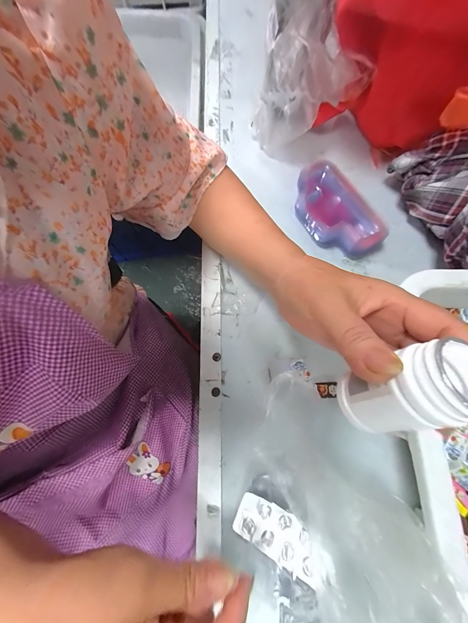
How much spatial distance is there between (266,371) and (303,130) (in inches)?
12.51

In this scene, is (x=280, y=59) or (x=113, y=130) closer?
(x=113, y=130)

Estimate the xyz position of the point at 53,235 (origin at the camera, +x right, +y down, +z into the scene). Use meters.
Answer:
(-0.118, -0.050, 0.159)

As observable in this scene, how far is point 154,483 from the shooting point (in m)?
0.33

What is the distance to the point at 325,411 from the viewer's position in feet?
0.84

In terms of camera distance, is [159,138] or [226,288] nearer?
[159,138]

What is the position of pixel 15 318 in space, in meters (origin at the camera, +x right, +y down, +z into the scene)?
(-0.139, 0.004, 0.154)

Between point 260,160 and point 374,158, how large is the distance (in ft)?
0.56

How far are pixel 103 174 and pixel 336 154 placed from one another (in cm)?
35.8

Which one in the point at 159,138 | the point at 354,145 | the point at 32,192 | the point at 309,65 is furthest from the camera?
the point at 354,145

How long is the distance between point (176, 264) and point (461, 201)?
0.90 metres

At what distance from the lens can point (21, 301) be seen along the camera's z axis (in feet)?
0.50

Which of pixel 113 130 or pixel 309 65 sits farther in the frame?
pixel 309 65

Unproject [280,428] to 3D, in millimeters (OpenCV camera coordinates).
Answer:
(50, 125, 258)

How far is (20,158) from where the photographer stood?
0.13 meters

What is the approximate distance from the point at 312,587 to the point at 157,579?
0.14m

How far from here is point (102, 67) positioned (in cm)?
13.1

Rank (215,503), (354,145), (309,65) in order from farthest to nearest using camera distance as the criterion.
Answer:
(354,145) > (309,65) > (215,503)

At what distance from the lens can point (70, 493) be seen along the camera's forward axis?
0.883ft

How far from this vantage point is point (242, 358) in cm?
28.7

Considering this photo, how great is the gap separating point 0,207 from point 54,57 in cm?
7.9

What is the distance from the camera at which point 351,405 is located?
0.472ft

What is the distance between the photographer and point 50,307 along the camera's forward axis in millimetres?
167
